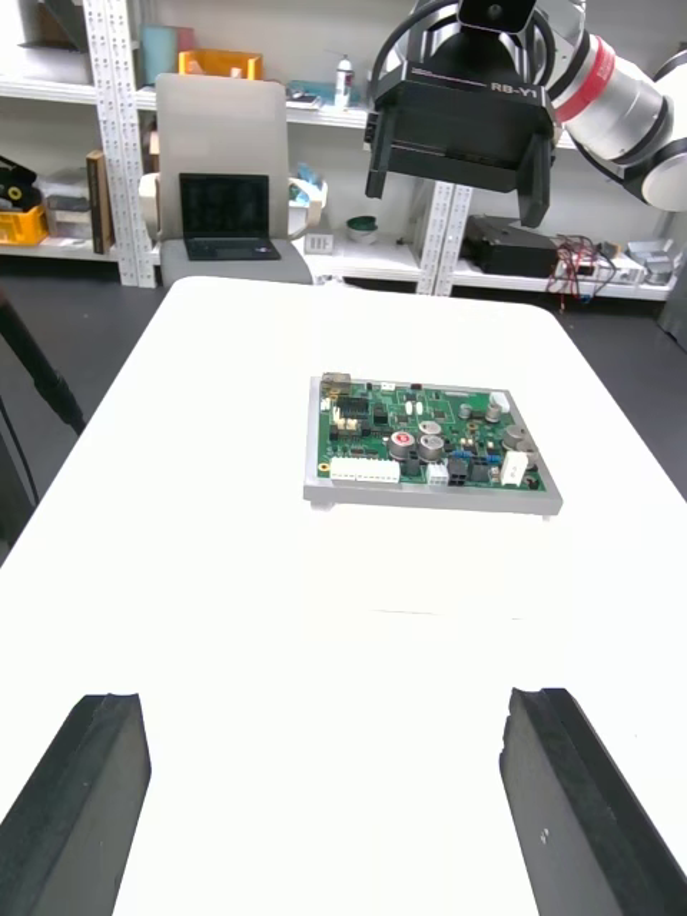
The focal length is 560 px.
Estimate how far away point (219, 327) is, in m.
0.945
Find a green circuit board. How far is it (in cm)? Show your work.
Location: (371, 421)
Endpoints: (319, 425), (531, 438)
Size in the image = sqrt((531 - 319)^2 + (438 - 425)^2) = 212 px
Real size ≈ 17.9 cm
Distance = focal length * real size / size in the image = 560 * 17.9 / 212 = 47.3 cm
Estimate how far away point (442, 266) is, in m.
2.629
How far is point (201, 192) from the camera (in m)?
1.809
